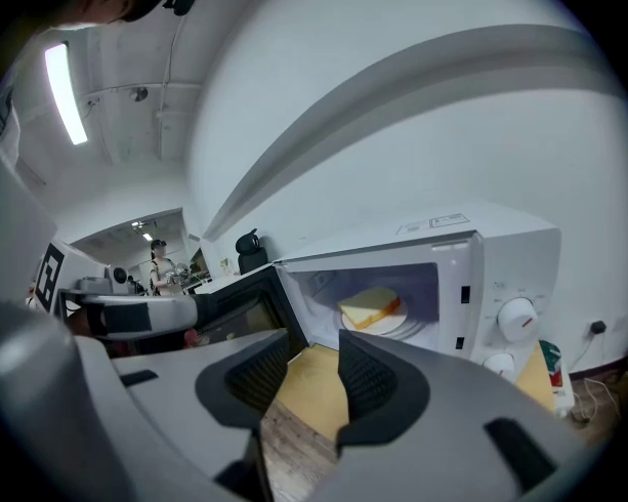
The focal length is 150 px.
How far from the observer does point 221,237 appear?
1979mm

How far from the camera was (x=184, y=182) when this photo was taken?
2.209m

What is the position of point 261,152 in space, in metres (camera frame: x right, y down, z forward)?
(-0.286, -0.550, 0.749)

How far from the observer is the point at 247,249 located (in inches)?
47.18

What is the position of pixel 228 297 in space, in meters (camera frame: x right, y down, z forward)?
(-0.169, 0.093, 0.276)

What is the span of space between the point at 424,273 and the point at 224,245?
224.3cm

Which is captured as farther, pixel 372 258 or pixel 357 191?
pixel 357 191

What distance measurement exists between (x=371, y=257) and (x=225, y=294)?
27.1 centimetres

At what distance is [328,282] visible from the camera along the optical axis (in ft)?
1.597

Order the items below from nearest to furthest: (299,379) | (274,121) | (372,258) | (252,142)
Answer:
(372,258) < (299,379) < (274,121) < (252,142)

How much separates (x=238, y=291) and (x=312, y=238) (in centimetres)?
65.8

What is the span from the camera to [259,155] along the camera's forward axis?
76.6 centimetres

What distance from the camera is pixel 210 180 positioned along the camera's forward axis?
1.371 metres

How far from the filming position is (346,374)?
90 mm

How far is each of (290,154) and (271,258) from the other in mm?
807

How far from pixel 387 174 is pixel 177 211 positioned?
3.266 m

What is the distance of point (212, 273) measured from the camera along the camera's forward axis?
2.437 metres

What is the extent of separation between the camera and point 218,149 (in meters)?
1.092

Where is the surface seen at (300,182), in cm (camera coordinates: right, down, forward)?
(-7.6, -39.5, 85.2)

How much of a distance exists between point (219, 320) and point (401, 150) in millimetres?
771

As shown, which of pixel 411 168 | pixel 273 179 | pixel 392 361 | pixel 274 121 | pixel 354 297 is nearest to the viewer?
pixel 392 361

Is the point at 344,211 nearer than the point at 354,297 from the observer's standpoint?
No

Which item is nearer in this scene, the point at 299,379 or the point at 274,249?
the point at 299,379
